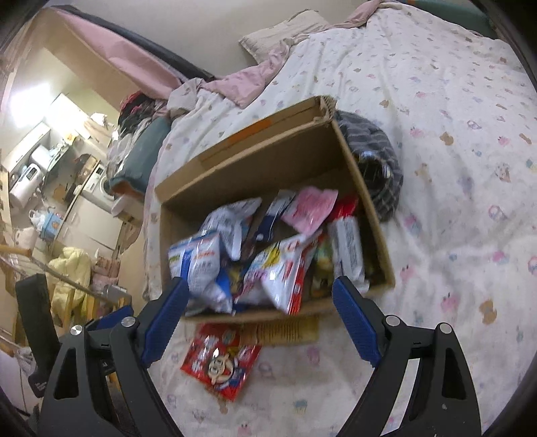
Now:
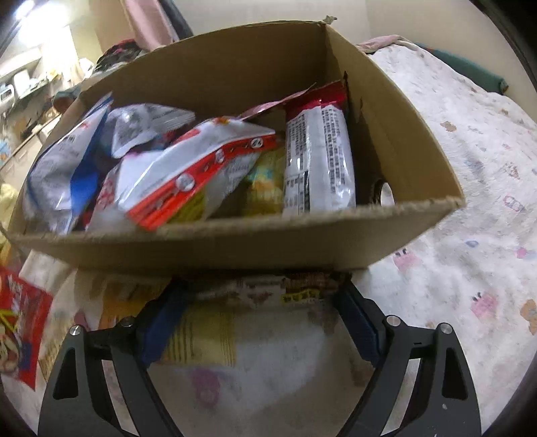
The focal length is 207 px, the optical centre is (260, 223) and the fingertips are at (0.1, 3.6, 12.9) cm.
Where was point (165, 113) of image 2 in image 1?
[242, 207]
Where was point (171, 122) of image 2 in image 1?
[248, 211]
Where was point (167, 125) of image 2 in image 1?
[246, 213]
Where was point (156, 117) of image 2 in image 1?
[237, 211]
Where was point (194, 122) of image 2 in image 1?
[262, 204]
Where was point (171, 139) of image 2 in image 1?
[251, 220]
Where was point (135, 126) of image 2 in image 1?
[231, 229]
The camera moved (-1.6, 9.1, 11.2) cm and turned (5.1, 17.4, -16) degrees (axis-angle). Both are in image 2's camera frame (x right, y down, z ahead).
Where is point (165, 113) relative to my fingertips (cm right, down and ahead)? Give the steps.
Same point in image 1: (242, 207)
Lens distortion: too large to triangulate
Depth by eye ~ 16.7 cm
Right of the camera ~ -9.3 cm
Down from the camera ~ -10.8 cm
Offset = (right, down, depth) - fingertips = (-9.3, -10.8, 16.7) - (0.1, 3.6, 12.9) = (-9.4, -14.4, 3.8) cm
Between the fingers? no
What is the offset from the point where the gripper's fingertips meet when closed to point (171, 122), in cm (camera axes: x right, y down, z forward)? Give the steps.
Same point in image 1: (248, 211)
Lens distortion: too large to triangulate
Depth by eye ~ 17.5 cm
Right of the camera ~ -8.9 cm
Down from the camera ~ -10.1 cm
Offset = (right, down, depth) - fingertips = (-8.9, -10.1, 17.5) - (0.1, 3.6, 12.9) = (-9.0, -13.7, 4.6) cm
Between the fingers? no
